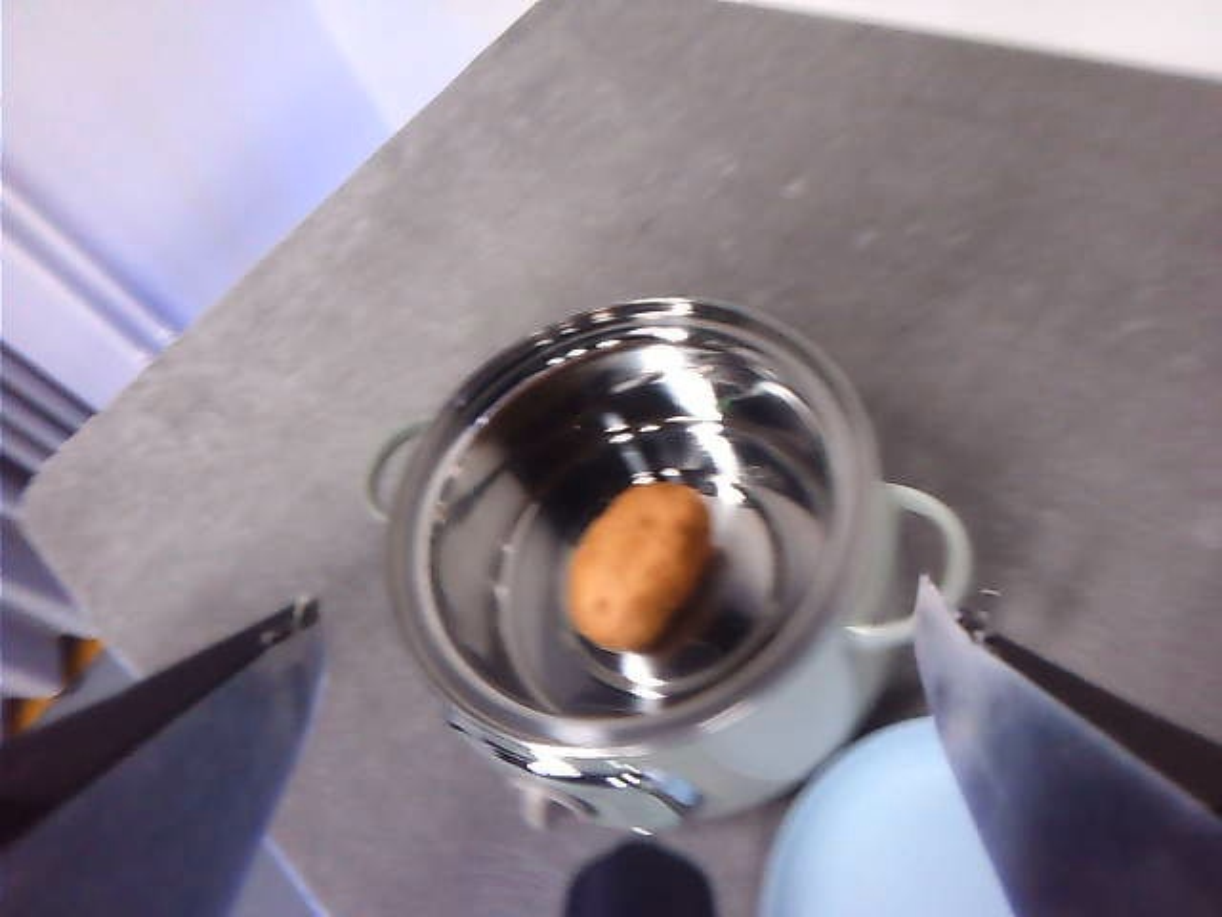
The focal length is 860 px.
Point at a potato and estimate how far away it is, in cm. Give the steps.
Position in the image: (640, 562)
Opposite edges: (590, 640), (692, 487)
Size in pixels = √((692 − 590)² + (640 − 487)²) = 184 px
Real size ≈ 9.2 cm
Depth = focal length × real size / size in pixels = 860 × 9.2 / 184 = 43.0 cm
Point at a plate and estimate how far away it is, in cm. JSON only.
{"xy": [869, 849], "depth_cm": 41.2}
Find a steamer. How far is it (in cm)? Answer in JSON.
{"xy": [411, 554], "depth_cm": 42.0}
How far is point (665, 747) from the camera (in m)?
0.344
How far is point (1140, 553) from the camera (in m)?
0.450
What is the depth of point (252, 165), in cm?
134.5
